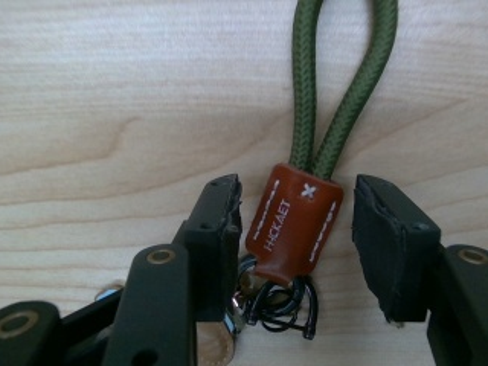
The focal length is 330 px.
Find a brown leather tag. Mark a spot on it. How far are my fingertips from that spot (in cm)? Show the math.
Where the fingertips would meet: pixel (296, 202), depth ~ 11.2 cm
Brown leather tag: pixel (301, 199), depth ~ 10.4 cm
Ahead = object depth - fingertip depth = 10.4 - 11.2 = -0.8 cm
Right of the fingertips ~ 0.1 cm
Down from the fingertips ~ -0.1 cm
Total distance = sqrt(ahead**2 + right**2 + down**2) = sqrt((-0.8)**2 + 0.1**2 + (-0.1)**2) = 0.8 cm
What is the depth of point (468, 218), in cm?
11.4
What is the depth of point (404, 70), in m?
0.10
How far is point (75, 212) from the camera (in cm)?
12.4
